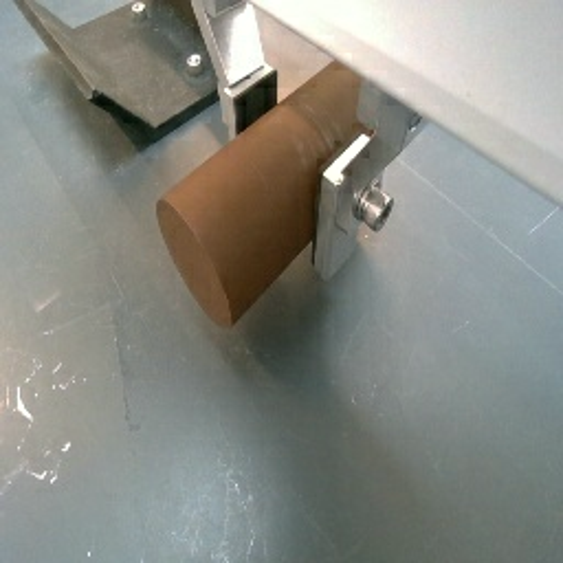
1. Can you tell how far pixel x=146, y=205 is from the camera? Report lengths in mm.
187 millimeters
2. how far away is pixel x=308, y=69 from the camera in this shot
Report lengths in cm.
24.5 centimeters
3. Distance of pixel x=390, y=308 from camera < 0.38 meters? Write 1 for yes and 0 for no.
1
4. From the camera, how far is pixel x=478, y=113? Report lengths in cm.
5.7 centimeters
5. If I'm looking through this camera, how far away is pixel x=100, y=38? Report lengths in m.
0.249 meters
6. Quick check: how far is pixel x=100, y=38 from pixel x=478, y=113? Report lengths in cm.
27.5 centimeters
